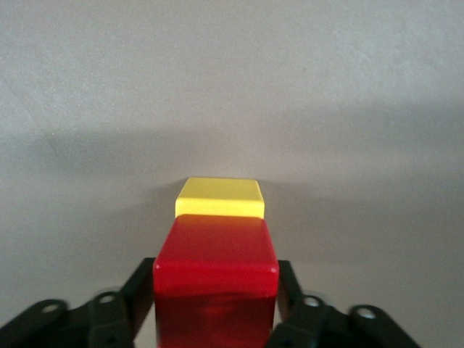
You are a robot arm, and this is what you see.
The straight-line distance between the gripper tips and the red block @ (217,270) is 5cm.
